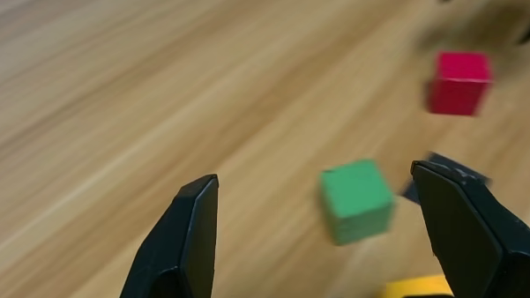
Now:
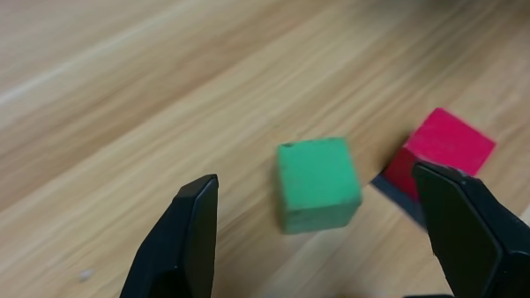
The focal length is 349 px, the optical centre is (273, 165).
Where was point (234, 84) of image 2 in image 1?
[274, 134]
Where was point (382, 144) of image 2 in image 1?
[407, 163]
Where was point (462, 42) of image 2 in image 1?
hidden
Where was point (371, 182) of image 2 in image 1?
[404, 195]
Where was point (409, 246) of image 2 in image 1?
hidden
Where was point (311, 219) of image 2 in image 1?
[357, 228]
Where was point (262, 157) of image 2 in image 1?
[307, 187]
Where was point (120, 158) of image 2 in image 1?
hidden
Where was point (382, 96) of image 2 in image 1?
[400, 125]
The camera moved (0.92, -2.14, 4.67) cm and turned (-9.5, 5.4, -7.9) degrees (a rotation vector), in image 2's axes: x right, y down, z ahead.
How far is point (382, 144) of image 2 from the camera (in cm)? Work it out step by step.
Match in image 1: (407, 163)
Lens distortion: small
Without the rotation = (407, 163) rotated by (9.5, -5.4, 7.9) degrees = (375, 122)
Parallax in y = 122 - 144 = -22 px
Pixels from centre = 122 - 165 = -43 px
Depth = (focal length × move down - pixels from centre × move ahead) / parallax = (349 × (-2.14) - (-43) × 4.67) / (-22) = (-746.86 - (-200.81)) / (-22) = -546.05 / (-22) = 24.8 cm
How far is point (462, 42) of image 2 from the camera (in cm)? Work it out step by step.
Match in image 1: hidden, so can't triangulate
Depth by eye ≈ 29.5 cm
